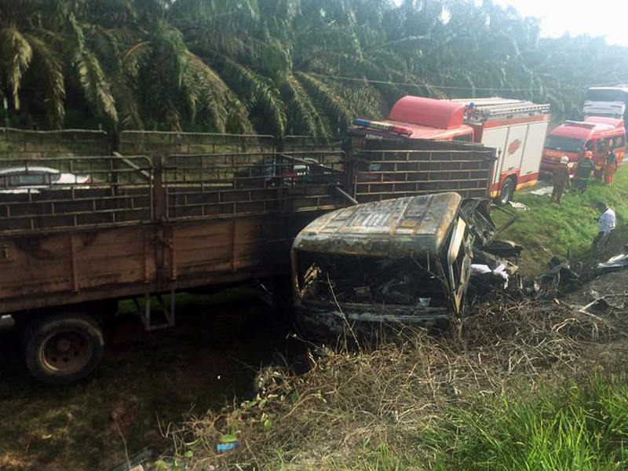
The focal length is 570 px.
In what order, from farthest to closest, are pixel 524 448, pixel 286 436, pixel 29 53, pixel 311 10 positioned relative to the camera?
pixel 311 10 → pixel 29 53 → pixel 286 436 → pixel 524 448

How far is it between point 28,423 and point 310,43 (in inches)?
638

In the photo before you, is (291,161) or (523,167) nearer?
(291,161)

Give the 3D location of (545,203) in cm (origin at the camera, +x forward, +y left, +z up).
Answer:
(1477, -605, 83)

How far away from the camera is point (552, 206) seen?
1448cm

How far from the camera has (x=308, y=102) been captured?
53.9 feet

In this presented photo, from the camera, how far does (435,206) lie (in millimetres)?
6980

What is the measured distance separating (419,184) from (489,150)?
173 cm

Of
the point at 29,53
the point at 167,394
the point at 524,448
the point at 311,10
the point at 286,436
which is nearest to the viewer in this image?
the point at 524,448

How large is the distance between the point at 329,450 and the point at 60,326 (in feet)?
10.8

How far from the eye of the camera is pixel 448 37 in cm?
2706

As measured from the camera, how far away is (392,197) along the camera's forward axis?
8.52 m

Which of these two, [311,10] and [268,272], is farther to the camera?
[311,10]

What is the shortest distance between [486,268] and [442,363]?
92.4 inches

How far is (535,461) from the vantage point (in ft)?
11.4

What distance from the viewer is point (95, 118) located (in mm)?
14234

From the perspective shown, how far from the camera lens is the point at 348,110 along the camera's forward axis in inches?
680

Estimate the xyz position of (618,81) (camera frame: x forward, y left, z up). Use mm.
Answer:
(42156, -22642, 11482)

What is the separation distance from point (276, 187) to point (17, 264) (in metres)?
3.13

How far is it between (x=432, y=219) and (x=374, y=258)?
0.80m

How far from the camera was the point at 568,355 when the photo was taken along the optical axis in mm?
5430

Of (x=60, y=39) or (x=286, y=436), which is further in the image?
(x=60, y=39)

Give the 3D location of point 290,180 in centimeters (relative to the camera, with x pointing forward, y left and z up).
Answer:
(761, 31, 74)
